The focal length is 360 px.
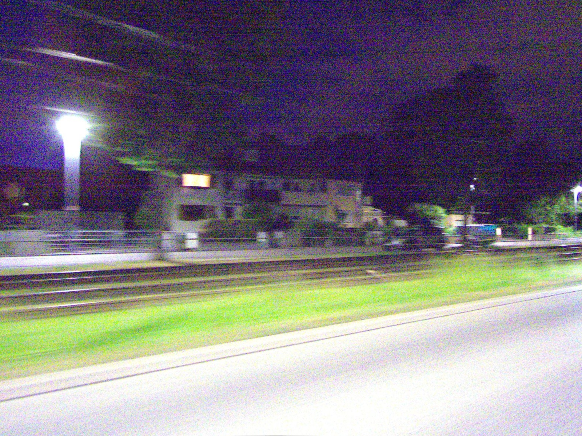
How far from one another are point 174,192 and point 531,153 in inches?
2214

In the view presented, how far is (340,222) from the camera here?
1222 inches

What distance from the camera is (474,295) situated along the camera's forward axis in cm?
661

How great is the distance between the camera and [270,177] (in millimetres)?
34194

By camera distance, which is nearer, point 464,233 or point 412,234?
point 412,234

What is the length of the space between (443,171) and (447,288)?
17.6 meters

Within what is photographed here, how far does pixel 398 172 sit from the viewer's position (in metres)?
52.1

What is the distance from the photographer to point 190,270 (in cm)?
1057

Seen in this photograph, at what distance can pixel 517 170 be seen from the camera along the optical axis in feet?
178

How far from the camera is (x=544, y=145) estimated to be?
5854 cm

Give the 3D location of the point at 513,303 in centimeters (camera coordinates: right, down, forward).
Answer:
(398, 148, 655)

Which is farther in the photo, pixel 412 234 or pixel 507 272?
pixel 412 234

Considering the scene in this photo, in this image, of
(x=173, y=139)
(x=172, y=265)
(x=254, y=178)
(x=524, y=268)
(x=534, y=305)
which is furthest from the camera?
(x=254, y=178)

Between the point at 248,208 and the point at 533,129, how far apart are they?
53917mm

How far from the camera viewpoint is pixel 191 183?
98.7 feet

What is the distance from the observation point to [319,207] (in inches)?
1451

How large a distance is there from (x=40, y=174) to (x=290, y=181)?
1883 inches

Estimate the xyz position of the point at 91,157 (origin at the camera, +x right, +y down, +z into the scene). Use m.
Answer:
(-36.11, -10.50, 63.45)

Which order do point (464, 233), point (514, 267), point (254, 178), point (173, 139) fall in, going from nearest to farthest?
1. point (514, 267)
2. point (173, 139)
3. point (464, 233)
4. point (254, 178)

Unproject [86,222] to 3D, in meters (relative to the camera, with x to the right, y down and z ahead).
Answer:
(-18.88, 0.35, 32.28)

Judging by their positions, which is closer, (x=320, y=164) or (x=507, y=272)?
(x=507, y=272)

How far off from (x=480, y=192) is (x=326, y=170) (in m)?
14.8

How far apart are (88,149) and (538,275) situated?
69.8 m
